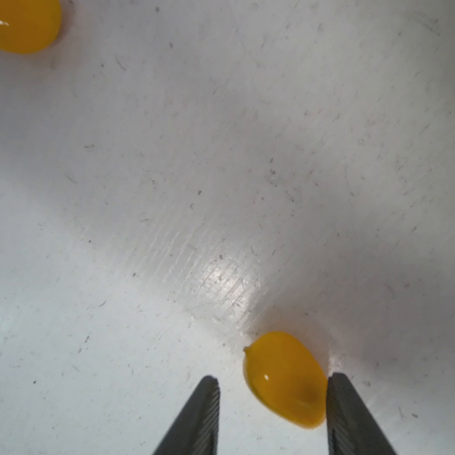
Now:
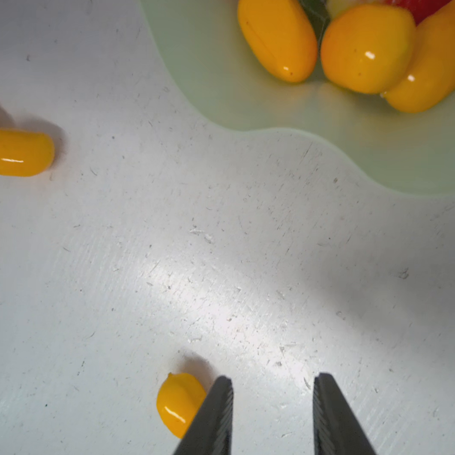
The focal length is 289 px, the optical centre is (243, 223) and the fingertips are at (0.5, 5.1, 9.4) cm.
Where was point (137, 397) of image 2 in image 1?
[159, 392]
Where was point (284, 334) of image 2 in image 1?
[382, 346]
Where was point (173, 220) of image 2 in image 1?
[239, 158]
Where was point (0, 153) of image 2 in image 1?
out of view
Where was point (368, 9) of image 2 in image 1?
out of view
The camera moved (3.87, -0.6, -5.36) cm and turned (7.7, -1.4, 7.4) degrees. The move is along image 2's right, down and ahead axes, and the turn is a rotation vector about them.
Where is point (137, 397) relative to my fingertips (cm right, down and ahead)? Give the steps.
Match in image 1: (159, 392)
Lens distortion: small
With the camera's turn undone = (159, 392) rotated by (-7.7, 1.4, -7.4) degrees = (186, 458)
Shift in y = 458 - 397 = 61 px
Pixels from centre = 458 - 223 = 235 px
Depth = (focal length · move down - pixels from centre · move ahead) / shift = (289 · (-0.6) - 235 · (-5.36)) / 61 = (-173.4 - (-1259.6)) / 61 = 1086.2 / 61 = 17.8 cm
Right of the camera ≈ -6.6 cm
Down from the camera ≈ 10.0 cm
Offset = (right, down, depth) - fingertips = (-6.6, 10.0, 17.8) - (0.5, 5.1, 9.4) = (-7.1, 4.9, 8.4) cm
Would closing now pinch that exact spot? no
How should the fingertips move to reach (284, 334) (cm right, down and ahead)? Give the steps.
Match in image 1: (382, 346)
Lens distortion: small
With the camera's turn undone = (382, 346) rotated by (-7.7, 1.4, -7.4) degrees = (419, 375)
Shift in x = 419 - 284 = 135 px
Pixels from centre = 419 - 243 = 176 px
Depth = (focal length · move right - pixels from centre · move ahead) / shift = (289 · 3.87 - 176 · (-5.36)) / 135 = (1118.43 - (-943.36)) / 135 = 2061.79 / 135 = 15.3 cm
Right of the camera ≈ 2.2 cm
Down from the camera ≈ 5.5 cm
Offset = (right, down, depth) - fingertips = (2.2, 5.5, 15.3) - (0.5, 5.1, 9.4) = (1.7, 0.4, 5.9) cm
Would closing now pinch that exact spot? no
